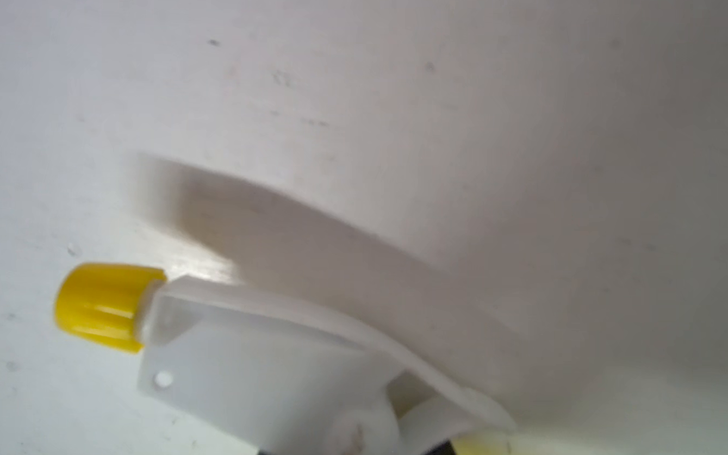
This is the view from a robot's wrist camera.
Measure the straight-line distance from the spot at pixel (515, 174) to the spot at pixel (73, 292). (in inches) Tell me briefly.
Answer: 3.3 inches
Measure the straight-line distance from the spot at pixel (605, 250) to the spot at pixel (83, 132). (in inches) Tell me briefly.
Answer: Estimated: 4.3 inches.
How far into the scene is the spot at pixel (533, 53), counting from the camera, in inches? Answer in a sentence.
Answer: It's about 2.5 inches away.
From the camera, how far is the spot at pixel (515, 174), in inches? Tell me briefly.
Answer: Looks like 2.8 inches.
